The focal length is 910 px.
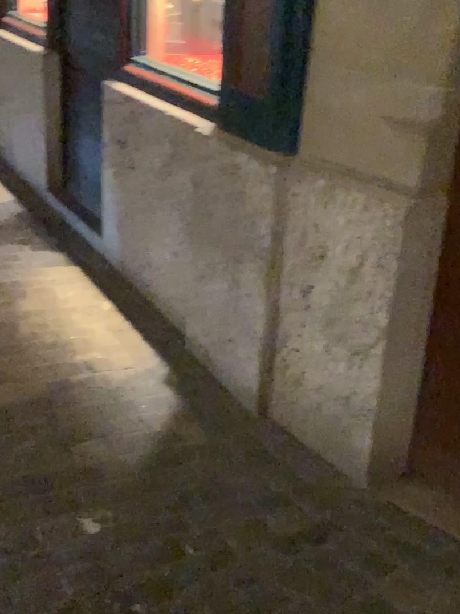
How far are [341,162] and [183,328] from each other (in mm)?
1065

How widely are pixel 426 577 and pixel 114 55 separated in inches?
103

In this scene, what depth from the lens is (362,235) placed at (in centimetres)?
231

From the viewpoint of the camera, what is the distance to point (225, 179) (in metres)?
2.80

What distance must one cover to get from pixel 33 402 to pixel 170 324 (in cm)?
70

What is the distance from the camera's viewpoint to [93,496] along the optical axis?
2.33 meters

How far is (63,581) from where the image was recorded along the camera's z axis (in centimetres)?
200

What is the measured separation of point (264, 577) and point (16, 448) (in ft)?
2.79

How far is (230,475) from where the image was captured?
2.46 metres

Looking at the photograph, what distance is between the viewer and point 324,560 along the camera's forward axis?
2108 millimetres

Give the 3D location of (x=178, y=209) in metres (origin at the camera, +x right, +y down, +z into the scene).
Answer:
(-0.18, -0.34, 3.20)

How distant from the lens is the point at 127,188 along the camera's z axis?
3763mm

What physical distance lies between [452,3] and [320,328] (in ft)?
2.97

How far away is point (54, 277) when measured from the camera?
384 cm

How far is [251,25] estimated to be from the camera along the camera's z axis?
104 inches

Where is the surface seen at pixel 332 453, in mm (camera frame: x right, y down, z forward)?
(286, 408, 2505)

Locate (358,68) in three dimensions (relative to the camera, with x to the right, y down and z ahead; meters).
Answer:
(0.33, -0.60, 2.32)
